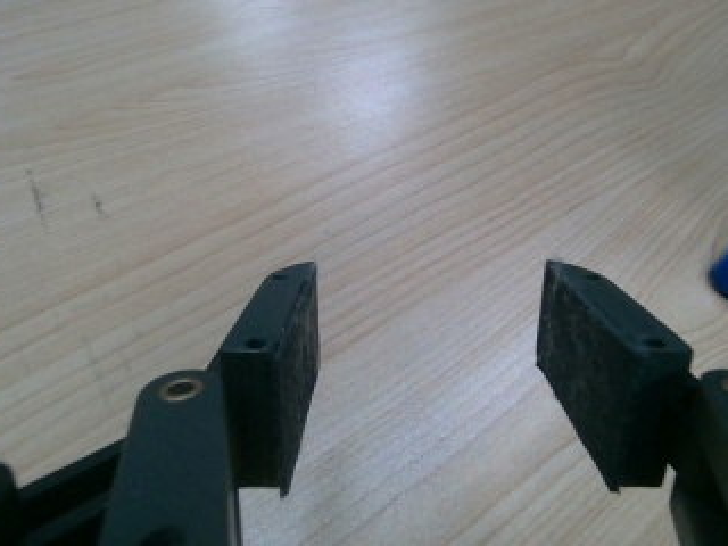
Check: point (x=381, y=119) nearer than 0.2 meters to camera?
no
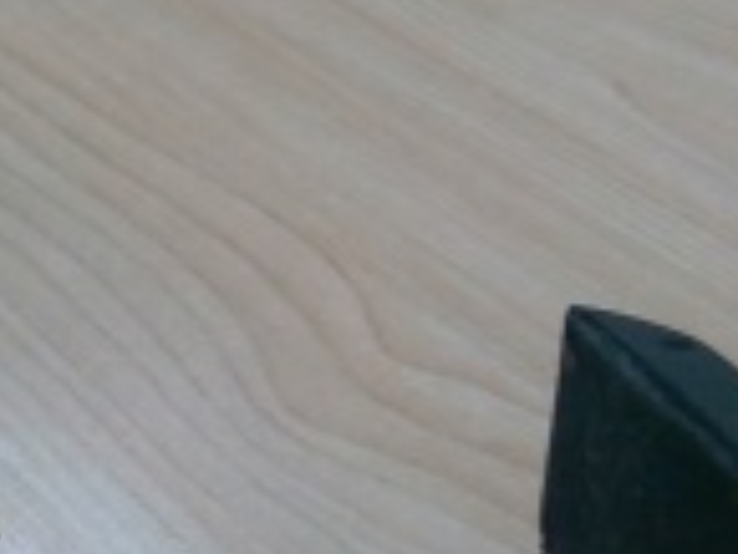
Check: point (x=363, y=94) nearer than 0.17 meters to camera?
no
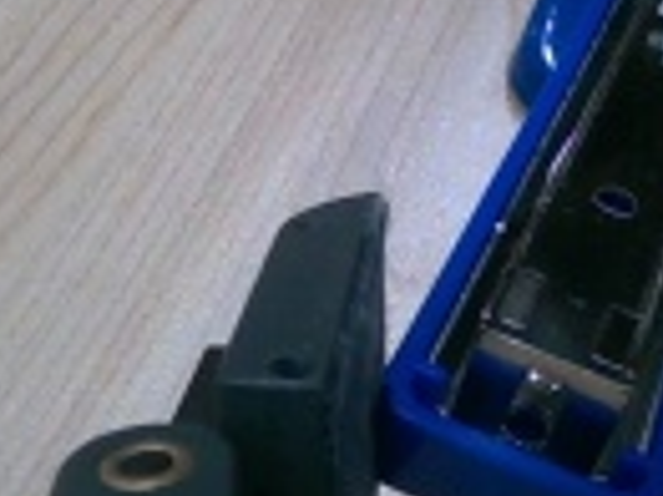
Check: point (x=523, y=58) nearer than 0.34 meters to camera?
yes
